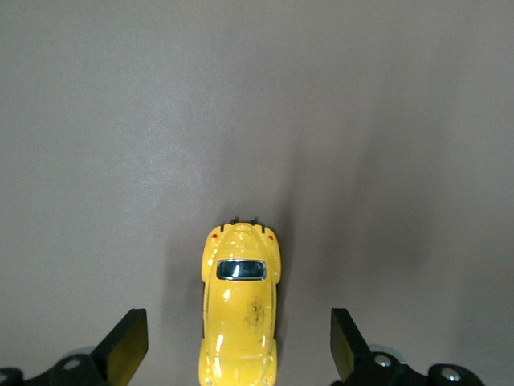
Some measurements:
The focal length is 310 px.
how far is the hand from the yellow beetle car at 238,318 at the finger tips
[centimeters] 0.7
